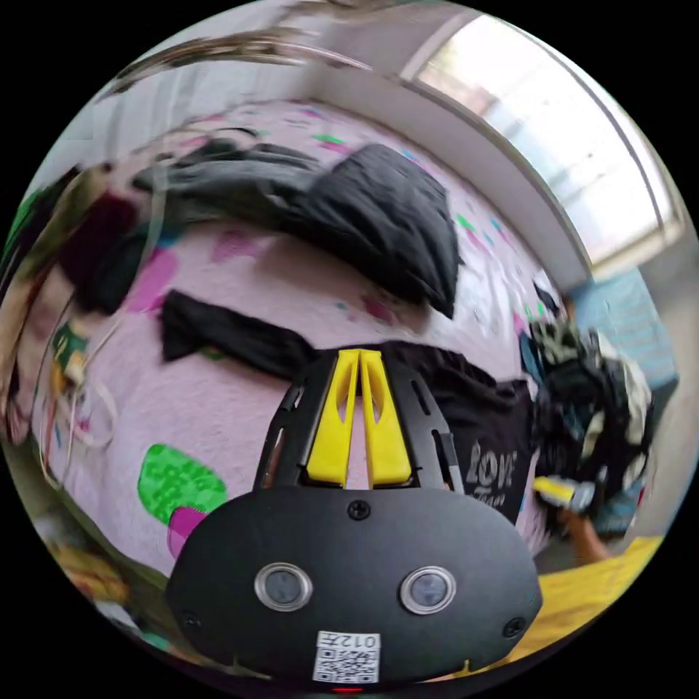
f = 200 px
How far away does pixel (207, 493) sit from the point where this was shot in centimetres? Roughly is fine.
22 cm.
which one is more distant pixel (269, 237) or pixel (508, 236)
Pixel (508, 236).
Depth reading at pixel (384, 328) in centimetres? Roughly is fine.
41 cm.
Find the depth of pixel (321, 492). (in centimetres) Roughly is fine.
5 cm.
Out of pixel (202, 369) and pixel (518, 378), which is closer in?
Pixel (202, 369).
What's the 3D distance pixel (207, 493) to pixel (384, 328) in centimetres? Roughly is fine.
43 cm.
